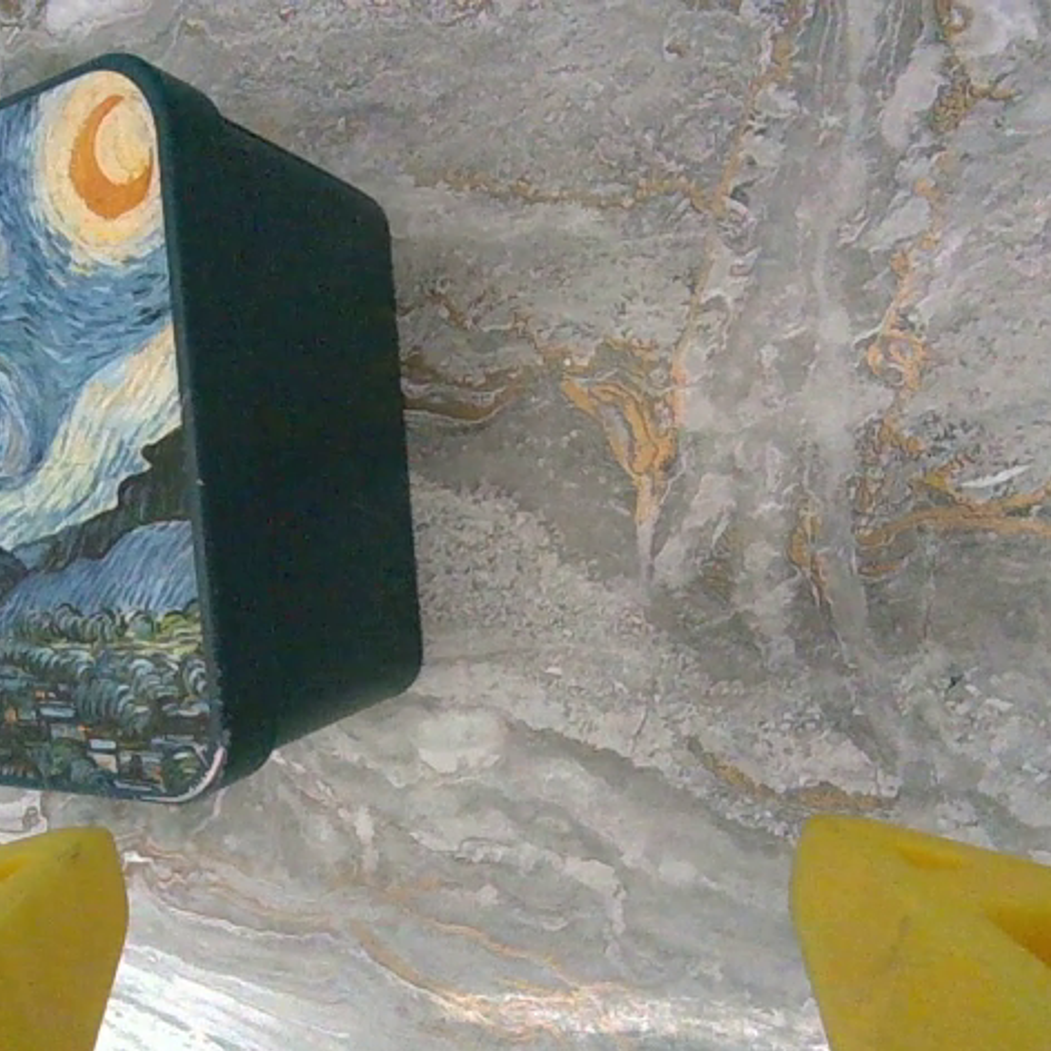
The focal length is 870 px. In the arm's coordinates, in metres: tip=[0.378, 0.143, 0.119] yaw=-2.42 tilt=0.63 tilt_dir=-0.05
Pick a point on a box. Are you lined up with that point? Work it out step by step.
Box: at (25, 426)
Where the gripper would land if lowered straight down: (680, 691)
Offset right in the picture ~ -0.101 m
Offset up in the picture ~ 0.057 m
Picture right, in the arm's axes = (cos(yaw), sin(yaw)) = (cos(-2.42), sin(-2.42)) = (-0.751, -0.661)
Picture up, in the arm's axes = (-sin(yaw), cos(yaw)) = (0.661, -0.751)
Move = offset right * picture right + offset up * picture up = -0.101 * (-0.751, -0.661) + 0.057 * (0.661, -0.751) = (0.114, 0.024) m
Target = tip + move = (0.378, 0.143) + (0.114, 0.024) = (0.492, 0.167) m
Length of the move = sqrt(0.114**2 + 0.024**2) = 0.116 m
Lined up (within 0.02 m)? 0.116 >= 0.02, so no
